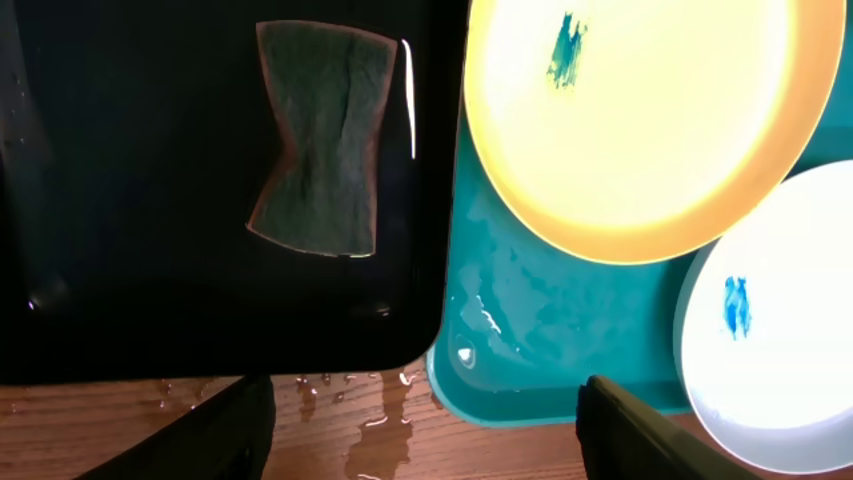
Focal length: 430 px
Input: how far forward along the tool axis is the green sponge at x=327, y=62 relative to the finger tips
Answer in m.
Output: 0.104 m
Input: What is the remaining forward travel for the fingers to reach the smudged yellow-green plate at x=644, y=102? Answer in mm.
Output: 153 mm
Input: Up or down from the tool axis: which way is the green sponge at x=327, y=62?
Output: Up
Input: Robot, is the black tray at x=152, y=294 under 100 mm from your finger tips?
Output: No
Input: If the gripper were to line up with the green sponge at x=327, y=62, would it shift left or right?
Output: Left
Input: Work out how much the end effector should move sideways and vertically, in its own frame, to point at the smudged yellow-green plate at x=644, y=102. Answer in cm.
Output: Right by 10.8 cm, up by 4.0 cm
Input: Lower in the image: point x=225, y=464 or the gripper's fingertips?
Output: Point x=225, y=464
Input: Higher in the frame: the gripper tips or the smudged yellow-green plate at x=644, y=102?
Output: The smudged yellow-green plate at x=644, y=102
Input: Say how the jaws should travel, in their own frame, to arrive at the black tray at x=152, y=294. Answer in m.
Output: Left by 0.127 m, down by 0.037 m, forward by 0.097 m
